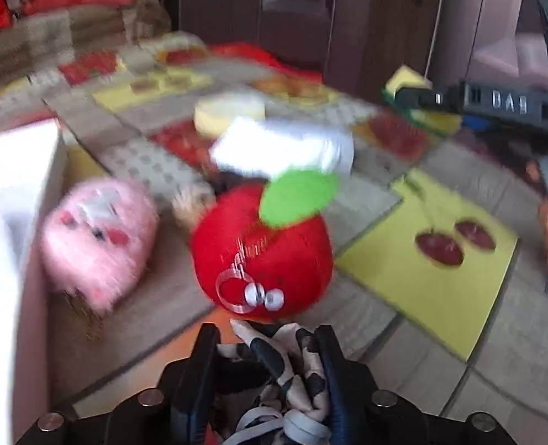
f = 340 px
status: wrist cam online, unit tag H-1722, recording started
Is distance camera to the spot at (286, 150) smaller than 32 cm? (Y/N)
Answer: Y
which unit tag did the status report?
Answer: The status reported unit tag H-1722.
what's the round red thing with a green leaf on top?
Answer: It's a soft toy that looks like an apple.
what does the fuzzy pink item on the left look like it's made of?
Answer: It looks like soft, fluffy plush fabric.
Could you check if the red apple plush at (264, 252) is closer to the camera than 6 cm? (Y/N)
Answer: N
Would you say the crumpled black-and-cream patterned cloth at (269, 390) or the pink fluffy plush at (98, 241) is farther from the camera?
Answer: pink fluffy plush
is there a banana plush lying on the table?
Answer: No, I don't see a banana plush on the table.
